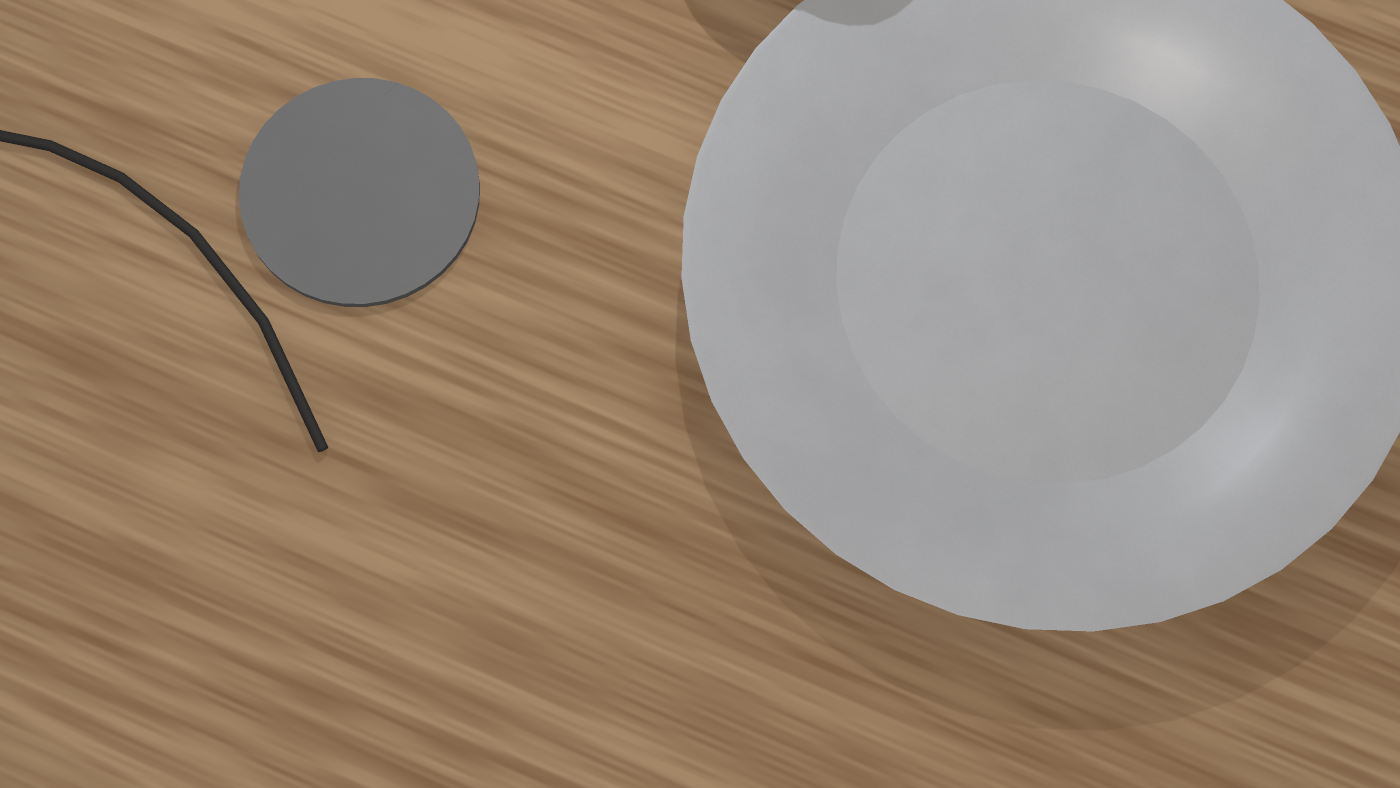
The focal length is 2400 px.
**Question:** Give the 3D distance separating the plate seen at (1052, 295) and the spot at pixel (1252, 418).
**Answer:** Straight line: 8.4cm.

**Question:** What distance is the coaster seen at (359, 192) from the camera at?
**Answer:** Roughly 87.8cm.

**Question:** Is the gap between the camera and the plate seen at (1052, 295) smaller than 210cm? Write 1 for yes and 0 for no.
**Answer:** 1

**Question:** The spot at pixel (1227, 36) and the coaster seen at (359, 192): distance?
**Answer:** Straight line: 32.5cm.

